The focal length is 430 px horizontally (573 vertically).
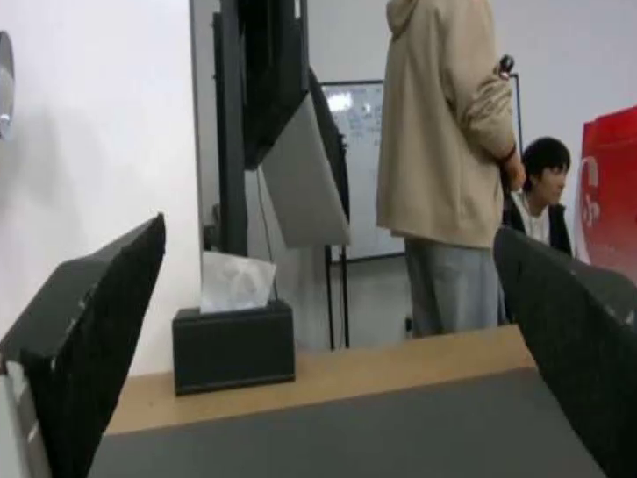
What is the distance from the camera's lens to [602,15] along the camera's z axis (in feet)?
11.327

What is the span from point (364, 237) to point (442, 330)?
1554 mm

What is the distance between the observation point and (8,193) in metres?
0.765

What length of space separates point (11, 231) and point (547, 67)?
363.2 cm

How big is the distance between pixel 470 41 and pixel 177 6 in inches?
34.19

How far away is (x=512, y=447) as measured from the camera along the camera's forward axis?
501 mm

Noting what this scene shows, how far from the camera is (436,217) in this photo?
54.16 inches

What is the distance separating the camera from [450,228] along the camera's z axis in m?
1.356

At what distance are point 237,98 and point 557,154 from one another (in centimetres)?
189.4

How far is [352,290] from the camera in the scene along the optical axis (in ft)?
10.063

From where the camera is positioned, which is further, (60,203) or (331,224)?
(331,224)

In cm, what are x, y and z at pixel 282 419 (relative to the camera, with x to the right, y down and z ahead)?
(-4.9, 18.6, 58.5)

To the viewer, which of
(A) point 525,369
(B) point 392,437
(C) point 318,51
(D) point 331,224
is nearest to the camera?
(B) point 392,437

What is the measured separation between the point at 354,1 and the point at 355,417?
2.940 metres

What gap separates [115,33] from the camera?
2.645 feet

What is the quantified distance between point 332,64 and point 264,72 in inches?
89.71

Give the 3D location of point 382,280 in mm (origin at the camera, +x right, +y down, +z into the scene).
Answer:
(464, 221, 3120)

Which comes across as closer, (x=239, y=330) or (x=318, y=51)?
(x=239, y=330)

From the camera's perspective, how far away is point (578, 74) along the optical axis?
341.4cm

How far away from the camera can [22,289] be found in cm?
78.7

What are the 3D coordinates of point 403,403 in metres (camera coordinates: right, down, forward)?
(0.122, 0.178, 0.621)

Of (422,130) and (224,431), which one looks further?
(422,130)

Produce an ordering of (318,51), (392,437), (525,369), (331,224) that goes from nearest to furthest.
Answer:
(392,437) → (525,369) → (331,224) → (318,51)
